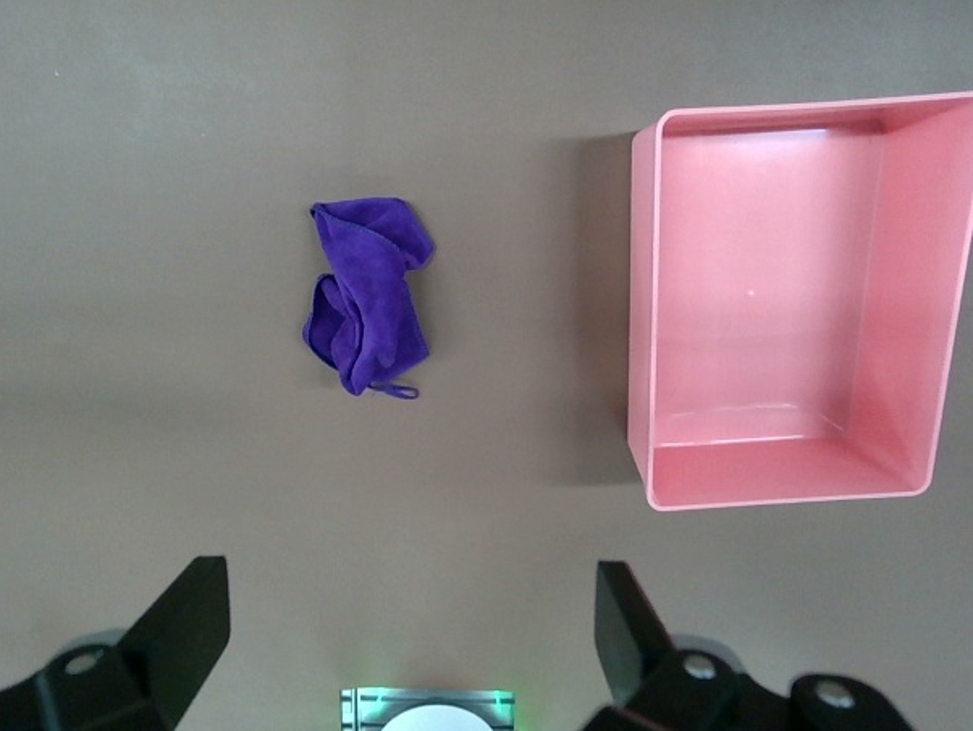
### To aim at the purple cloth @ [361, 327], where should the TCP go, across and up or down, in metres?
left 0.069 m and up 0.032 m

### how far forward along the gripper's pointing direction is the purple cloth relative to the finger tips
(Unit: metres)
0.371 m

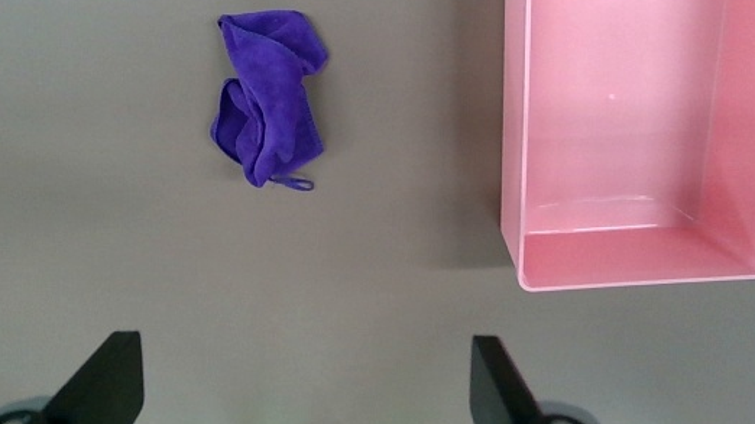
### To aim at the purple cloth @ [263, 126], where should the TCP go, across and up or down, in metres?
left 0.065 m and up 0.033 m

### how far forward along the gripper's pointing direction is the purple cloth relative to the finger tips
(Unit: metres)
0.365 m

